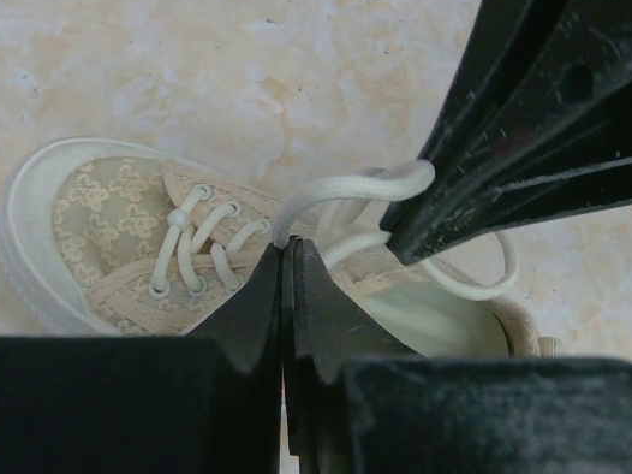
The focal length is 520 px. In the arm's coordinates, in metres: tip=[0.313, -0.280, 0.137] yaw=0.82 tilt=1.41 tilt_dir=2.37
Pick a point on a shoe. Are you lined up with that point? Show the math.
Shoe: pixel (132, 233)
Where the gripper would land if lowered straight down: (263, 352)
Error right in the picture ≈ -0.063 m
Error up in the picture ≈ 0.041 m
Picture right, in the arm's axes = (cos(yaw), sin(yaw)) = (cos(0.82), sin(0.82)) = (0.682, 0.731)
Picture up, in the arm's axes = (-sin(yaw), cos(yaw)) = (-0.731, 0.682)
Move = error right × picture right + error up × picture up = -0.063 × (0.682, 0.731) + 0.041 × (-0.731, 0.682) = (-0.073, -0.018) m
Target = tip + move = (0.313, -0.280) + (-0.073, -0.018) = (0.240, -0.298) m
Length of the move = √((-0.073)² + (-0.018)²) = 0.075 m
Lined up (within 0.02 m)? 0.075 ≥ 0.02, so no
